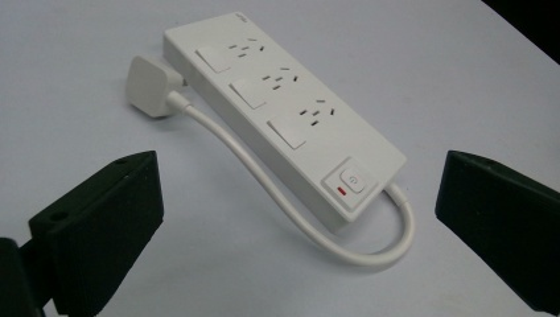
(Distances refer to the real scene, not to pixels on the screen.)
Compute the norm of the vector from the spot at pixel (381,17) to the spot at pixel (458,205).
Looks like 40.6 cm.
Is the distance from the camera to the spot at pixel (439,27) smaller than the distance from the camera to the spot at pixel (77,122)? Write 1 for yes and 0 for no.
0
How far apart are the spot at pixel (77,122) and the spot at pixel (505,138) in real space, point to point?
My estimate is 42.2 cm.
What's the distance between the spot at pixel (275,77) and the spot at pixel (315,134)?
approx 6.4 cm
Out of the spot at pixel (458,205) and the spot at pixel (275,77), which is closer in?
The spot at pixel (458,205) is in front.
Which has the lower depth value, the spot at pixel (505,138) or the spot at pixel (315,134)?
Closer: the spot at pixel (315,134)
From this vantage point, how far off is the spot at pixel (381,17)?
That's 41.3 cm.
